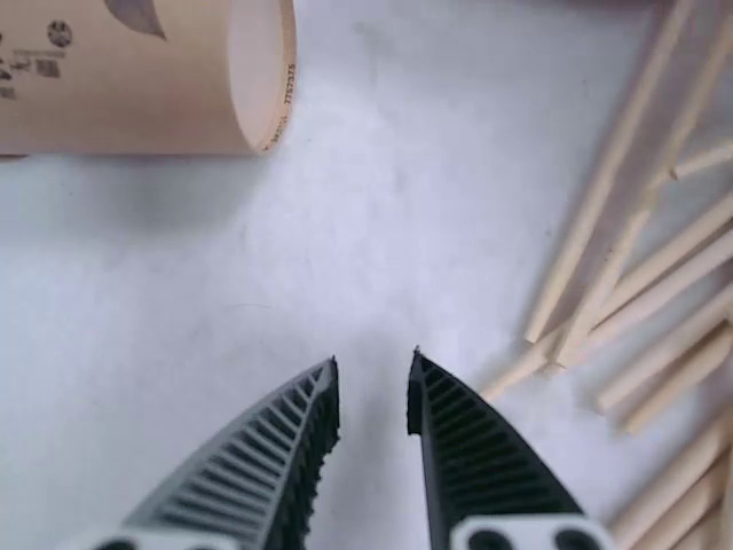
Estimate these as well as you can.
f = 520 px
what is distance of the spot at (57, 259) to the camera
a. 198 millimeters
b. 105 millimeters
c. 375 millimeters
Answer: a. 198 millimeters
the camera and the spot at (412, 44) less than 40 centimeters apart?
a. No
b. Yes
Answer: b. Yes
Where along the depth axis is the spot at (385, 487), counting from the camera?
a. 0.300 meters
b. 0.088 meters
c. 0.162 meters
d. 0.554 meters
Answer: c. 0.162 meters
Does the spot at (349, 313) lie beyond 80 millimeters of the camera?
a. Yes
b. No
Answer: a. Yes
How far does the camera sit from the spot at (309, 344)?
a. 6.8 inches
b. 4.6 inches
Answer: a. 6.8 inches
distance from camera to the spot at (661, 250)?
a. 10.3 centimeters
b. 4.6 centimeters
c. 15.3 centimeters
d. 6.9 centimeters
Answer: c. 15.3 centimeters
